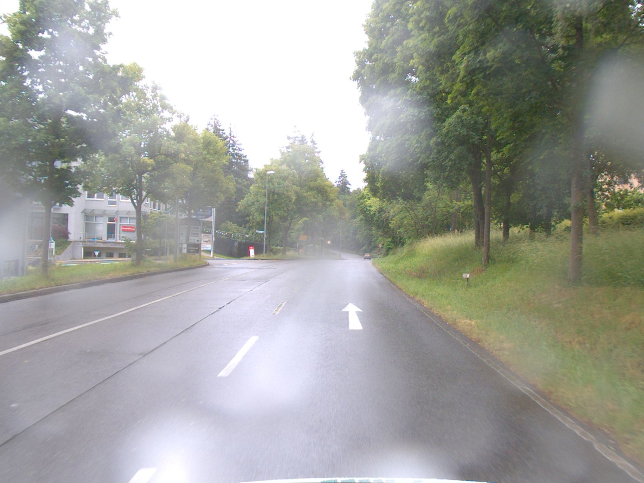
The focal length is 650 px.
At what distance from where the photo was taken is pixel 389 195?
3382 cm

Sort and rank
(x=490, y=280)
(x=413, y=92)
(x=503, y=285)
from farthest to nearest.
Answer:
(x=413, y=92) → (x=490, y=280) → (x=503, y=285)

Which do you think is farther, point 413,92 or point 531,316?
point 413,92

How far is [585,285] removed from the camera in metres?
14.2

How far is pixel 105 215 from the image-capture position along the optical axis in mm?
70423

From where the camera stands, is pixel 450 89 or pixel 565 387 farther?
pixel 450 89

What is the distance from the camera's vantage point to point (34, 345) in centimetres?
902

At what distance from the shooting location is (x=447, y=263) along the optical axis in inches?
1329

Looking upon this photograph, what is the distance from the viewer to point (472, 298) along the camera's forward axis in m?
16.7

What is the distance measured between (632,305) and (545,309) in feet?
7.13

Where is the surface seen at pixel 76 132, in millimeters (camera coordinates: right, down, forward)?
(-8036, -3394, 21442)

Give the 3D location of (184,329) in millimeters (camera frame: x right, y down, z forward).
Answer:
(-2289, 1399, 10909)

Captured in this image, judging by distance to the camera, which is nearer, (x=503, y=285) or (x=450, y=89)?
(x=450, y=89)

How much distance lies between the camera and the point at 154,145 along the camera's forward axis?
30566 millimetres

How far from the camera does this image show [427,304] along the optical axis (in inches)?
644

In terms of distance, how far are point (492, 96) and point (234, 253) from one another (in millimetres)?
58641

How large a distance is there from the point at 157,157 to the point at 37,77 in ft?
34.5

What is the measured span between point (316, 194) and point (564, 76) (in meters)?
66.3

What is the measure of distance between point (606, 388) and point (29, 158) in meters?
19.5

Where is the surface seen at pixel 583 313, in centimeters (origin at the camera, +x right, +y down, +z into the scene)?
(496, 131, 1221)

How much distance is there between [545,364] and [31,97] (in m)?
17.7

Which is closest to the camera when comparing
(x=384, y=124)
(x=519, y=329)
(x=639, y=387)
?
(x=639, y=387)

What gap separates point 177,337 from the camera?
10.2 m
